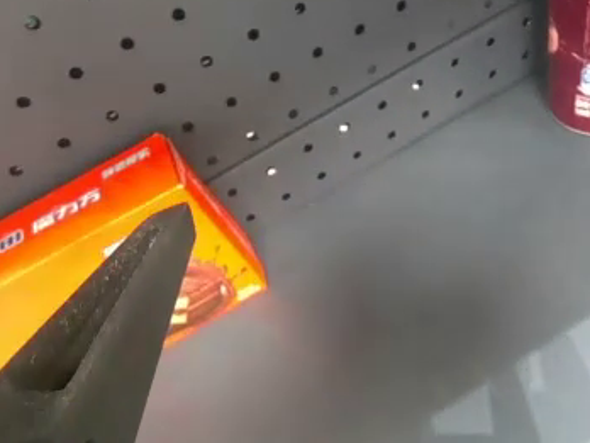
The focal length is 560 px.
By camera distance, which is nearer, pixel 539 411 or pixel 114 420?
pixel 114 420

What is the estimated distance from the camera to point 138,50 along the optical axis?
258mm

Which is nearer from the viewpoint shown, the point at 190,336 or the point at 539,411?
the point at 539,411

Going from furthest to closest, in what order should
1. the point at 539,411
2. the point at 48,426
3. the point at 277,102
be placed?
the point at 277,102 > the point at 539,411 > the point at 48,426

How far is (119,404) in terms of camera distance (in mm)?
94

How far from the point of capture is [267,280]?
331mm

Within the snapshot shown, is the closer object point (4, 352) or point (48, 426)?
point (48, 426)

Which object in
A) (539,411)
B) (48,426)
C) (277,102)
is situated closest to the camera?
(48,426)

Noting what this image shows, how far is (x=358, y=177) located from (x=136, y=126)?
0.455ft

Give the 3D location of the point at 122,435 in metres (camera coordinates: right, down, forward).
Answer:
(-0.028, 0.036, 0.096)

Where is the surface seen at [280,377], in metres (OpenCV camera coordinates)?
(-0.007, 0.082, 0.292)

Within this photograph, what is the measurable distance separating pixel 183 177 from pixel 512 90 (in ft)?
0.737

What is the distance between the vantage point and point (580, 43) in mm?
271

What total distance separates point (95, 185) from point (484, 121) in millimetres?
231

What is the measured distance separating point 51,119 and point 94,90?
0.022 m

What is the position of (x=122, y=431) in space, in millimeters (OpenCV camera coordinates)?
(-28, 35, 96)

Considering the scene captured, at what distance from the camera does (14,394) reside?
8.1cm

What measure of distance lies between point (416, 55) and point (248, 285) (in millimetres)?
159

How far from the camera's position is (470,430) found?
0.243m

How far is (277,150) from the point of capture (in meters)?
0.320

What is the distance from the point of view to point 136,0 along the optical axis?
0.802 feet

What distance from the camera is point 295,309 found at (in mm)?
314

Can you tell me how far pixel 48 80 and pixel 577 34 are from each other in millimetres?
243
